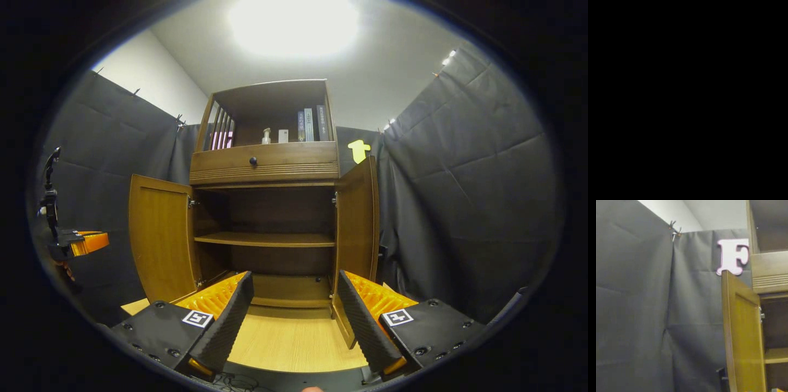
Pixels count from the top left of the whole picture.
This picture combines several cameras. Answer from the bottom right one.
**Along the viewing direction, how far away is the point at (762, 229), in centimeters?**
97.6 cm

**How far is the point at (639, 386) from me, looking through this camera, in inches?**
32.3 in

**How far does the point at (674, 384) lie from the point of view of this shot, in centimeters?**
102.0 cm

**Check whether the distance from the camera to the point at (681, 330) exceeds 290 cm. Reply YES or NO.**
NO

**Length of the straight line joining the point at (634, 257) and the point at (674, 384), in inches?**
36.7 in

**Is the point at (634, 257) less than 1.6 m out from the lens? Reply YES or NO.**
YES

